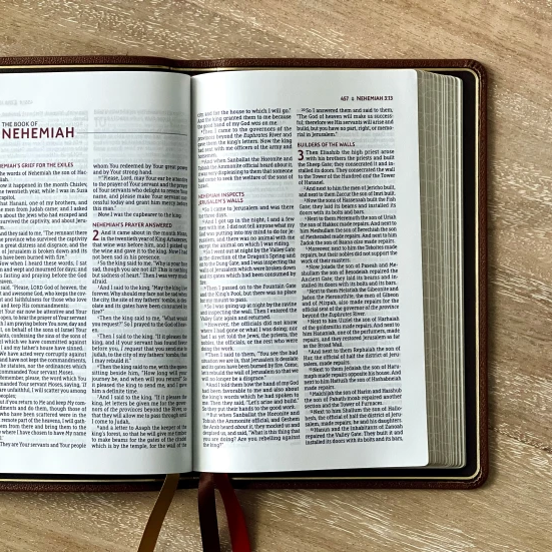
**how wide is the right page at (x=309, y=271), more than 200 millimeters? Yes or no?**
no

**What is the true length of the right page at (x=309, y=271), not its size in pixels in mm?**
roughly 203 millimeters

